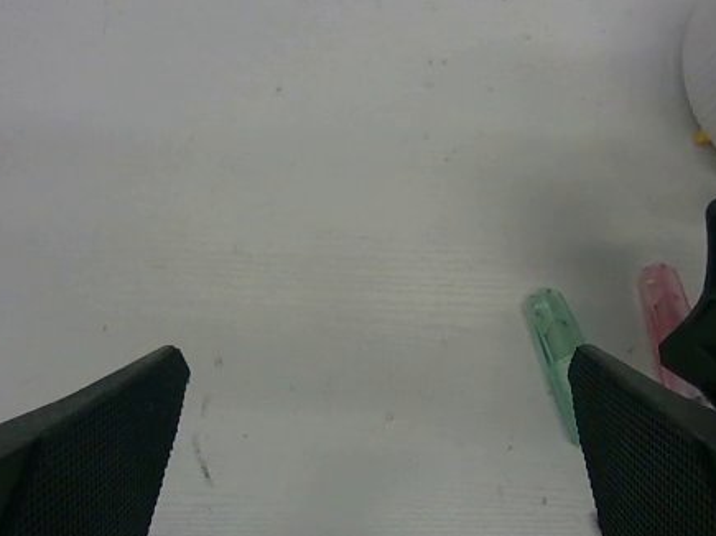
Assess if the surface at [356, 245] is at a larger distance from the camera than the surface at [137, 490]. Yes.
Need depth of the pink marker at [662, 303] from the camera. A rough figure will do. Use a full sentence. The distance from the camera to the pink marker at [662, 303] comes out to 333 mm.
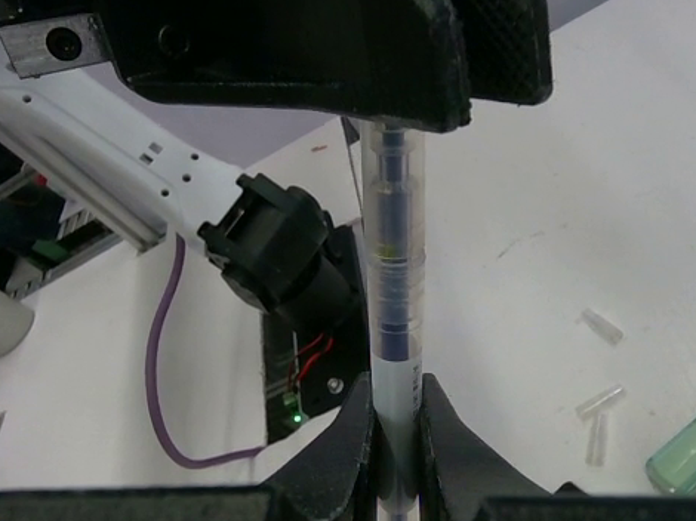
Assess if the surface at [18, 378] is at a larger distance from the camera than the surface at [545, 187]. Yes.
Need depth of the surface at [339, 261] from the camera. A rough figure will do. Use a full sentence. The distance from the camera to the surface at [339, 261] comes out to 553 mm.
